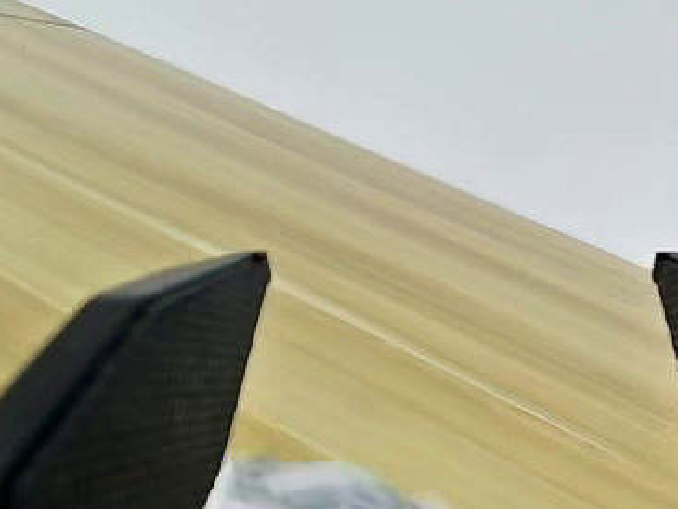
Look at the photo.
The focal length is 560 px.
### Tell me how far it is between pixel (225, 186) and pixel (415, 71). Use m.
0.278 metres

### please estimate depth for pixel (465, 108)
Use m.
0.635 metres

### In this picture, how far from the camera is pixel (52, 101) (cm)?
55.7 centimetres

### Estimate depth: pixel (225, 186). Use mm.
503 millimetres

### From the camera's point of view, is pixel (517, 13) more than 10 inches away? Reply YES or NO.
YES

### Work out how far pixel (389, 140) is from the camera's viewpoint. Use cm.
68.2 centimetres

